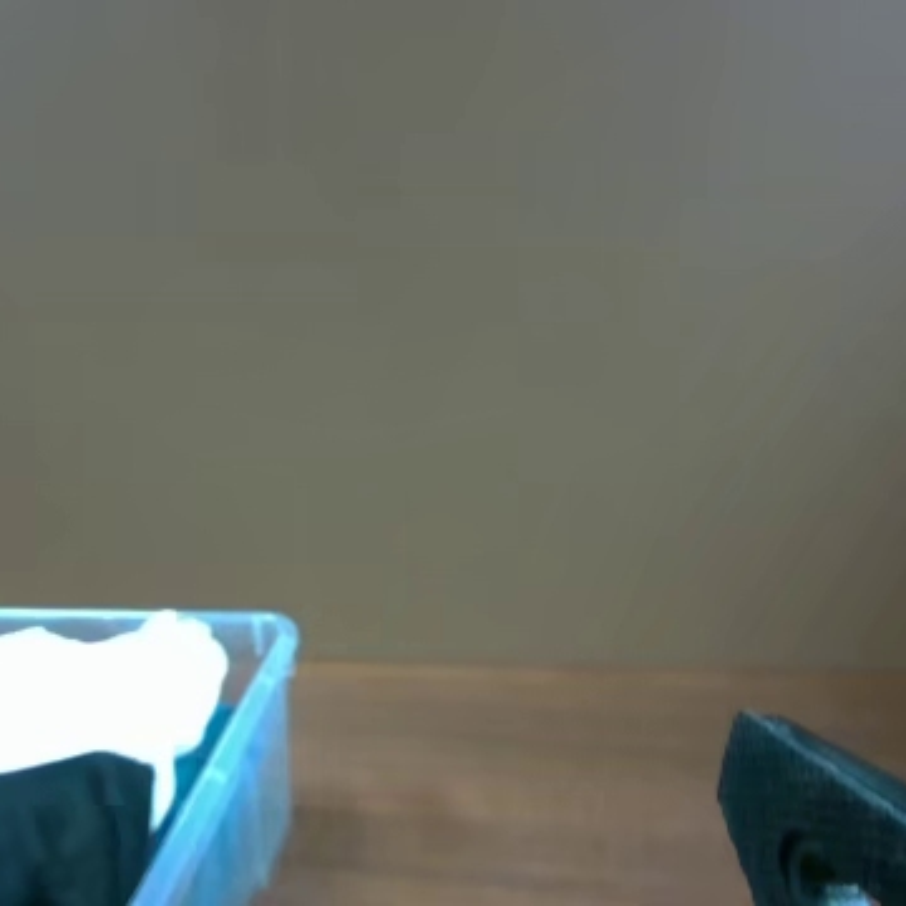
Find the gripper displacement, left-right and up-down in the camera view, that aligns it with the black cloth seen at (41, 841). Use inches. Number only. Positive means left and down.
[4.9, 8.1]

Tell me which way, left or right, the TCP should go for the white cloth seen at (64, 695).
left

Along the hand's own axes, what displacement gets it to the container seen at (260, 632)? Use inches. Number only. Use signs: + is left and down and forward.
[2.3, 9.8, 13.8]

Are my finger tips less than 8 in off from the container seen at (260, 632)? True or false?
false

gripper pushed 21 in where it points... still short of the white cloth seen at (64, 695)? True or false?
false

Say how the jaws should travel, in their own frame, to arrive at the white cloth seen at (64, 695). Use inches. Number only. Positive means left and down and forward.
[6.7, 10.2, 11.9]

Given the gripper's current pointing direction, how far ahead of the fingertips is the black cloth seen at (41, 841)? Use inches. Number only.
6.2

